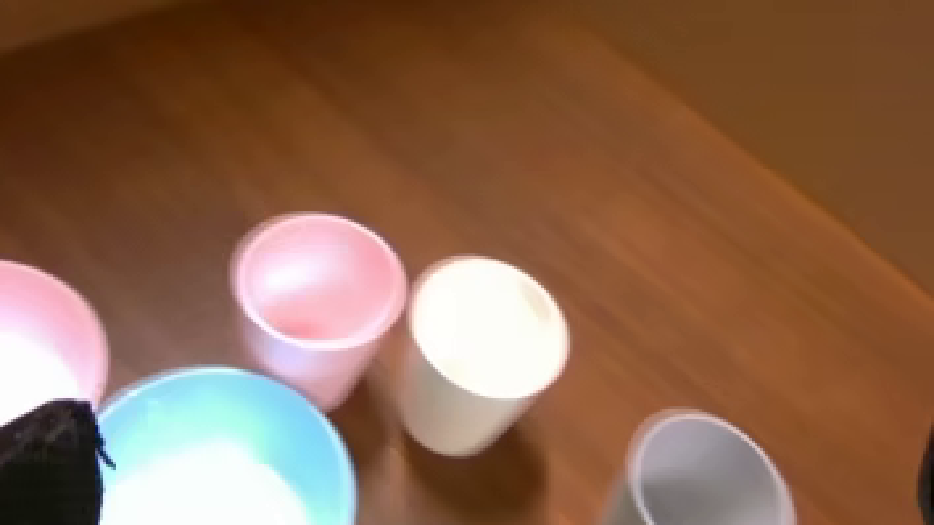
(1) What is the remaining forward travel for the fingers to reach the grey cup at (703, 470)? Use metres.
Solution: 0.23 m
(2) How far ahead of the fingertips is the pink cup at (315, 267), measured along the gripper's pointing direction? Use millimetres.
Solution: 292 mm
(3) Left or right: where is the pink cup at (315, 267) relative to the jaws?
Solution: left
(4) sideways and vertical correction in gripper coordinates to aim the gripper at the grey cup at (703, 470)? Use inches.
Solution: 4 in right / 10 in down
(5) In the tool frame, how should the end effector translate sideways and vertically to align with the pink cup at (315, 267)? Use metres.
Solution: 0.10 m left / 0.18 m down
